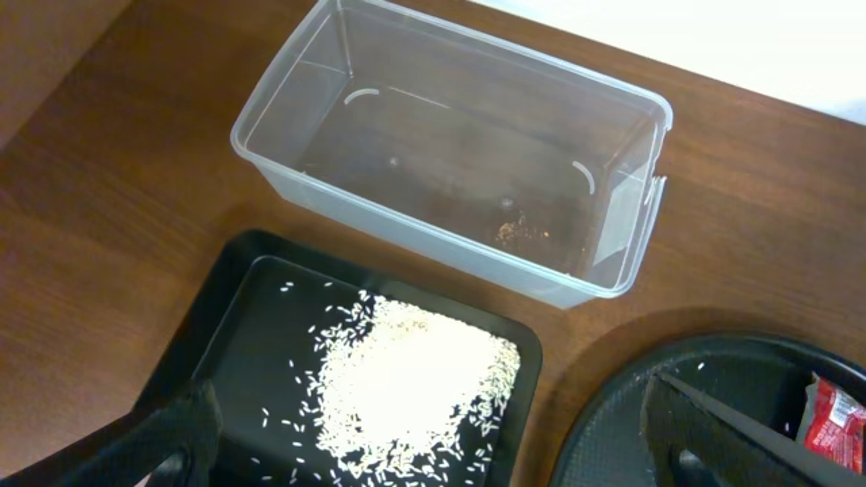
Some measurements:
Prompt: Direction check: does moving the red wrapper at (834,417) to the black tray at (241,336) mean going left or right in the image?
Response: left

Prompt: Which way does the red wrapper at (834,417) have to go in the picture to reach the black tray at (241,336)? Up or down?
Response: up

Prompt: Does moving the gripper forward 9 cm result in the fingertips stopping short of the red wrapper at (834,417)? Answer yes or no.
Response: yes

